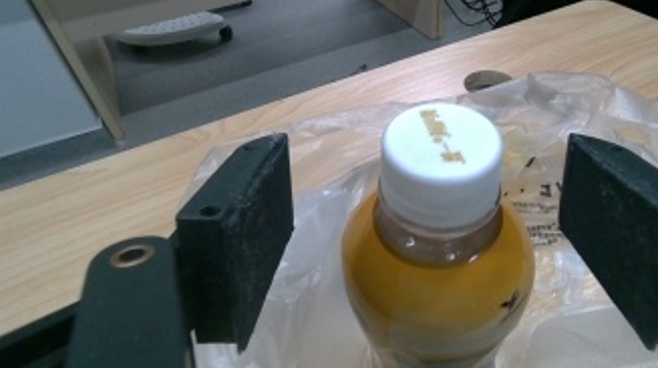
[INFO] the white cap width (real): 1.1 inches
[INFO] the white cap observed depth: 4.1 inches
